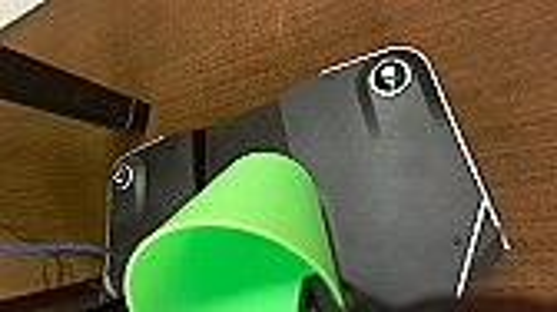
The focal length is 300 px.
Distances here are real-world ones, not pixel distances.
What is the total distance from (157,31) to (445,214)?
0.904 meters

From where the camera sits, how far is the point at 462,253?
0.339 meters

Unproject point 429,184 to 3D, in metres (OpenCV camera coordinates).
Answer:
(0.190, 0.036, 0.375)

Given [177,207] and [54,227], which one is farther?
[54,227]

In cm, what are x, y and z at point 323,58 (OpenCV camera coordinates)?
(9.7, -21.0, 64.2)

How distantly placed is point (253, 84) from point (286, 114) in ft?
0.948

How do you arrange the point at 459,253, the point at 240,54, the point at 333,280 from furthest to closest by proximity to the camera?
the point at 240,54 → the point at 459,253 → the point at 333,280

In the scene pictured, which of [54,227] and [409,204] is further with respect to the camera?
[54,227]

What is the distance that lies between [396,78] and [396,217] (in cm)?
19.3

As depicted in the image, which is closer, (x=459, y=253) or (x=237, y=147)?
(x=459, y=253)

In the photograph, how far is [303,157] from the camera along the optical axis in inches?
18.04

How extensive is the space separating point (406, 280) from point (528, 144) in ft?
0.965

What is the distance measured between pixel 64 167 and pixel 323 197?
2.987 ft

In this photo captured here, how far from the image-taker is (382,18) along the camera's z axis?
0.620 meters

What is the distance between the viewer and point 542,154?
17.09 inches

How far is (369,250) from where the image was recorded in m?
0.384

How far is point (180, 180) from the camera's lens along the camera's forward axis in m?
0.552

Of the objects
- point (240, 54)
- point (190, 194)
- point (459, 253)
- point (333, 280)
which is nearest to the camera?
point (333, 280)

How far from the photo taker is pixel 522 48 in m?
0.500

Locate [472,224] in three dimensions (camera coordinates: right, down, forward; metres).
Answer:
(0.223, 0.078, 0.343)

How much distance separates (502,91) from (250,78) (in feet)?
1.751

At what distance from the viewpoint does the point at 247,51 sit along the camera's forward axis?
78.7cm

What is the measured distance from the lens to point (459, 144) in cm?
37.5
